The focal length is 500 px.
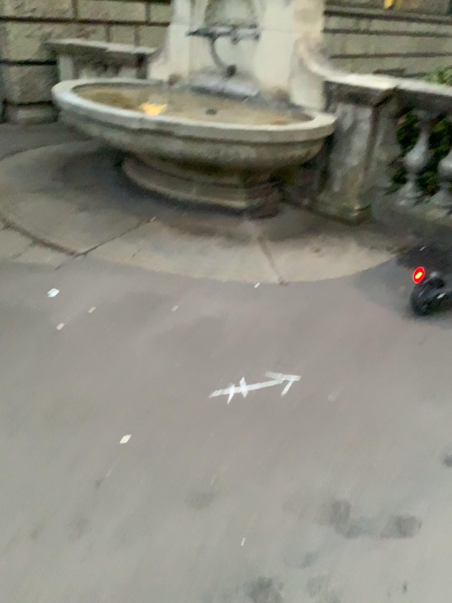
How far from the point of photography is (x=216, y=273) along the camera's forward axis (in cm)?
328

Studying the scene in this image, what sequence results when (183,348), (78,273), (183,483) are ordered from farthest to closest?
(78,273)
(183,348)
(183,483)

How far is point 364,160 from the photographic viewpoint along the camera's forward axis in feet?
13.1

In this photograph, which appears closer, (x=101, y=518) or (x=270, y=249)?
(x=101, y=518)

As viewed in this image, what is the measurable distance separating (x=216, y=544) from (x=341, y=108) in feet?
10.8

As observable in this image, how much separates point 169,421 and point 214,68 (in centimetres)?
384

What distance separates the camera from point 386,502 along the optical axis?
174 cm

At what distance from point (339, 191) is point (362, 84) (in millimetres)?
847

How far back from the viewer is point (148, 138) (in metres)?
3.62

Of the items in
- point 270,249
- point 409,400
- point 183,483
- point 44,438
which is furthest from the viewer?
point 270,249

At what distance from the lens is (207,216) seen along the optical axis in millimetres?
4176

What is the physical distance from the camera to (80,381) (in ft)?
7.25

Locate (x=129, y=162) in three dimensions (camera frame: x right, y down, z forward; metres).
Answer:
(-0.89, -1.24, 4.64)

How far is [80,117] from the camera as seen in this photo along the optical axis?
155 inches

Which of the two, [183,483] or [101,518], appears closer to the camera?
[101,518]

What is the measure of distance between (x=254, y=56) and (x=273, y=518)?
384cm

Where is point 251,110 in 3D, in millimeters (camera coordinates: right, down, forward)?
(242, -1661, 4484)

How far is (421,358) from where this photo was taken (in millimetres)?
2545

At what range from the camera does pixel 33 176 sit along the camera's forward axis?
16.3 ft

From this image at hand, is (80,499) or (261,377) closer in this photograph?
(80,499)

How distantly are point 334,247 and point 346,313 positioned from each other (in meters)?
0.98

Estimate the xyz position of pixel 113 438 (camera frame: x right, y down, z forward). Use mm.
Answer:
(-430, 549, 1907)

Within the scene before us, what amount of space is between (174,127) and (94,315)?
1.54 m
